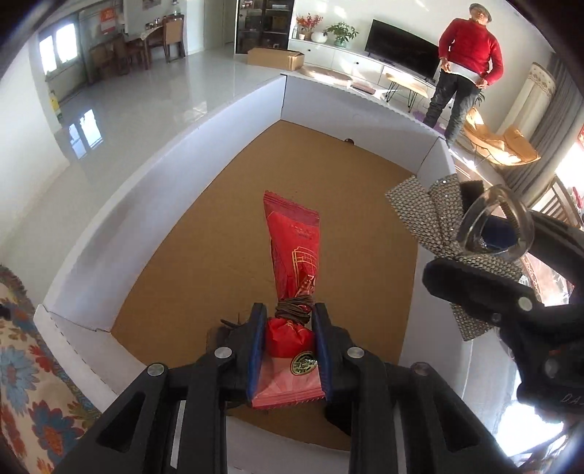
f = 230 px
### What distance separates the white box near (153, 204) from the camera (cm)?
17.4

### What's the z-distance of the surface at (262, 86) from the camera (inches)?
9.8

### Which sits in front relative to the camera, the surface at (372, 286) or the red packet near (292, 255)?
red packet near (292, 255)

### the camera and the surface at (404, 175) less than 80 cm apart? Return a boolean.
true

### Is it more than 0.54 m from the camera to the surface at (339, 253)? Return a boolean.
false

